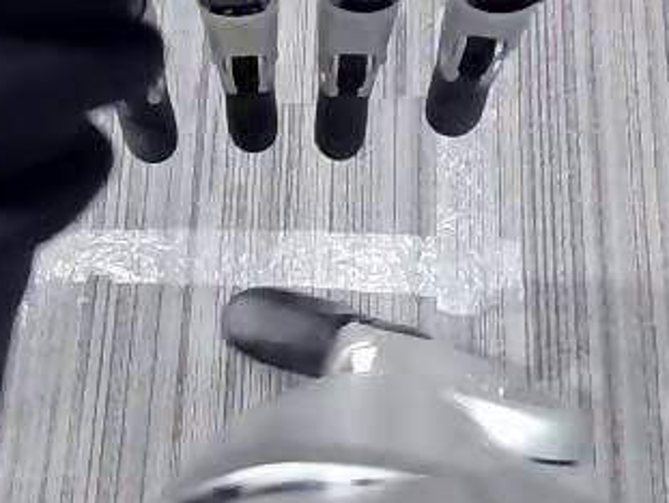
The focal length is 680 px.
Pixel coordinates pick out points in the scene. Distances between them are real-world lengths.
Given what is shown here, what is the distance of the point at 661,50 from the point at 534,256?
0.720 feet

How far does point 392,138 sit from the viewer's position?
664 mm

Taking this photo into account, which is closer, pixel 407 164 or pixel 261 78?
pixel 261 78

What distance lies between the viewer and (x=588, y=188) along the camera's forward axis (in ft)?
2.08

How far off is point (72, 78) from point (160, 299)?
63.6 cm

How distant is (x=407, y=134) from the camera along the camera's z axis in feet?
2.17

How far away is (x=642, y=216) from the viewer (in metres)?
0.62

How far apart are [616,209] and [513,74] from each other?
0.15 metres

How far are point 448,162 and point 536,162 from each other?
7.7 cm

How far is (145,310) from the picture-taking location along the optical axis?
67.9cm

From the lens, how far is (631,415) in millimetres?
607

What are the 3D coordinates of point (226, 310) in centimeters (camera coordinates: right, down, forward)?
(-10.0, 5.4, 62.2)

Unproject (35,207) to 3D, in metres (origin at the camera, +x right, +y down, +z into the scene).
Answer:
(-0.032, -0.005, 0.070)

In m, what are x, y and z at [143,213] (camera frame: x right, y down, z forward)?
(-0.203, -0.040, 0.697)

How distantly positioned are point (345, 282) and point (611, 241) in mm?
233

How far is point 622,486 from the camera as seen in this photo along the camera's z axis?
0.60 meters

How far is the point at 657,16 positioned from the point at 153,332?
0.56m

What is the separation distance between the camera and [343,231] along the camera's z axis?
656mm

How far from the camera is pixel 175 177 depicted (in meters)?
0.70
